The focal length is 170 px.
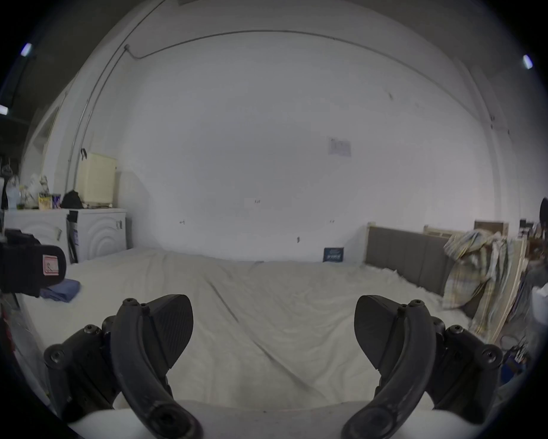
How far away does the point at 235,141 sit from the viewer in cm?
129.9

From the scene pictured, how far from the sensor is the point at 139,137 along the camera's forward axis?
1275 millimetres

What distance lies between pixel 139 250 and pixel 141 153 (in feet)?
3.16

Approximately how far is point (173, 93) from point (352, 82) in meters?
1.92

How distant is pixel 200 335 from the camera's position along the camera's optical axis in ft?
1.32

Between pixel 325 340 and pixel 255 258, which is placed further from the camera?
pixel 255 258

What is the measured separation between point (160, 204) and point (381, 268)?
1.86 m

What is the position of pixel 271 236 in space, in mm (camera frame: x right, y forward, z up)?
(-20, 1326, -136)

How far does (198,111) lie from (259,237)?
4.289ft

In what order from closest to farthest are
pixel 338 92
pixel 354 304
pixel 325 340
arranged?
pixel 325 340, pixel 354 304, pixel 338 92

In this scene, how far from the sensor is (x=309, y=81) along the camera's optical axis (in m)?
1.27

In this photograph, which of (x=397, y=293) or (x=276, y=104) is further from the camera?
(x=276, y=104)

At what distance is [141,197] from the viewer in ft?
4.26

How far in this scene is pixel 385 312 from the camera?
2.56 inches

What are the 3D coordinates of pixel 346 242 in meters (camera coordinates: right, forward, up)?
(0.613, 1.342, -0.192)

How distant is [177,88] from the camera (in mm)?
1258

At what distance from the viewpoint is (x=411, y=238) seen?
74.4 centimetres

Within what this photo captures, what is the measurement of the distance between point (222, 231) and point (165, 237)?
0.57m

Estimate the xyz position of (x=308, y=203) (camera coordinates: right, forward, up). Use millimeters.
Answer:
(272, 1326, 125)

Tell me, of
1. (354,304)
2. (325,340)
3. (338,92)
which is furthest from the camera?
(338,92)

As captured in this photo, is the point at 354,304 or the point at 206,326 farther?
the point at 354,304

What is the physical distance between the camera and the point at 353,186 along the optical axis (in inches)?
52.34

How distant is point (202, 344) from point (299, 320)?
33.5cm
